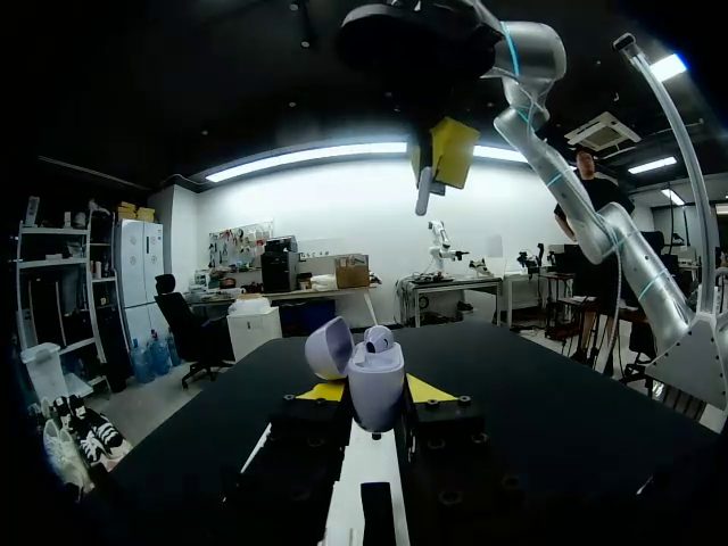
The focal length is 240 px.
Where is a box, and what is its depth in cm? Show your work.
Pixel: (353, 266)
Edges: (334, 272), (367, 270)
Span in the image = sqrt((367 - 334)^2 + (272 - 270)^2) = 33 px
Actual span: about 34.3 cm
Distance = focal length * actual span / span in the image = 240 * 34.3 / 33 = 249.5 cm
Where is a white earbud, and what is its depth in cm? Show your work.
Pixel: (378, 338)
Edges: (364, 338), (394, 338)
Span in the image = 394 - 364 = 30 px
Actual span: about 1.4 cm
Distance = focal length * actual span / span in the image = 240 * 1.4 / 30 = 11.2 cm
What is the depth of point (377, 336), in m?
0.112
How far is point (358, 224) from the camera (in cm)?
309.7
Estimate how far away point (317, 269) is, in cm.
294.3
